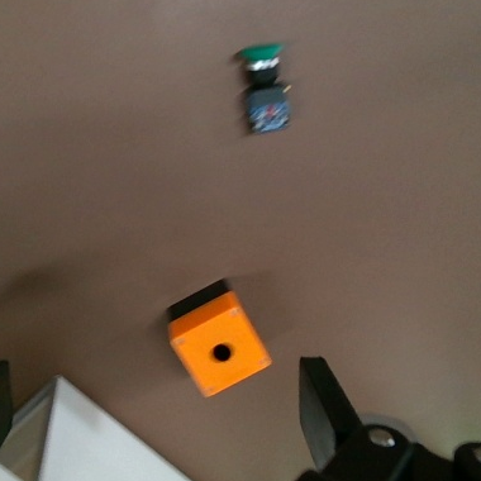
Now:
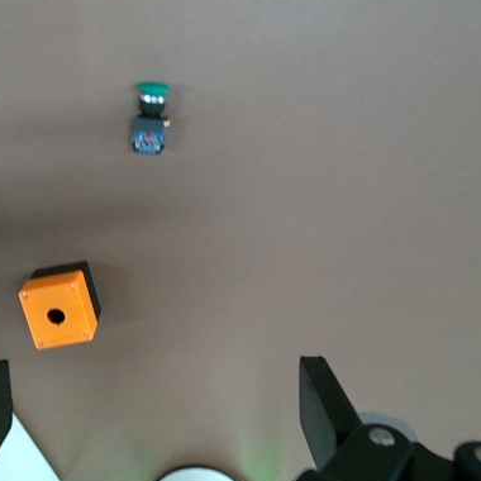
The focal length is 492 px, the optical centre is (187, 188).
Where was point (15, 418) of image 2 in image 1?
[187, 480]
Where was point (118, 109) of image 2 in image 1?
[223, 89]
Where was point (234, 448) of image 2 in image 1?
[436, 433]
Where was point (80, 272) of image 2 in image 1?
[230, 294]
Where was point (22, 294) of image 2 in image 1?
[175, 340]
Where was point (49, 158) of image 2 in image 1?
[156, 173]
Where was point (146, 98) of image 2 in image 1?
[256, 65]
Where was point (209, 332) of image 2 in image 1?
[381, 314]
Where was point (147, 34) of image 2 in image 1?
out of view
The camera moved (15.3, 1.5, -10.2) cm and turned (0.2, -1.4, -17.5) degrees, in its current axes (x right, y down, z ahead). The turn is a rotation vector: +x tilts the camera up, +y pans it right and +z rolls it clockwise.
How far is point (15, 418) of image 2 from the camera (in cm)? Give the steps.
In image 1: (187, 480)
Lens distortion: small
With the camera's turn undone = (187, 480) rotated by (-0.2, 1.4, 17.5) degrees = (111, 470)
Shift in x = 111 - 15 = 96 px
Pixels from centre = 111 - 187 = -76 px
Depth = (focal length * move right - pixels from centre * move ahead) / shift = (492 * 15.3 - (-76) * (-10.2)) / 96 = (7527.6 - 775.2) / 96 = 6752.4 / 96 = 70.3 cm
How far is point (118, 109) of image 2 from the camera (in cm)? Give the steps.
In image 1: (223, 89)
Lens distortion: small
With the camera's turn undone = (223, 89) rotated by (-0.2, 1.4, 17.5) degrees = (263, 108)
Shift in x = 263 - 118 = 145 px
Pixels from centre = 263 - 187 = 76 px
Depth = (focal length * move right - pixels from centre * move ahead) / shift = (492 * 15.3 - 76 * (-10.2)) / 145 = (7527.6 - (-775.2)) / 145 = 8302.8 / 145 = 57.3 cm
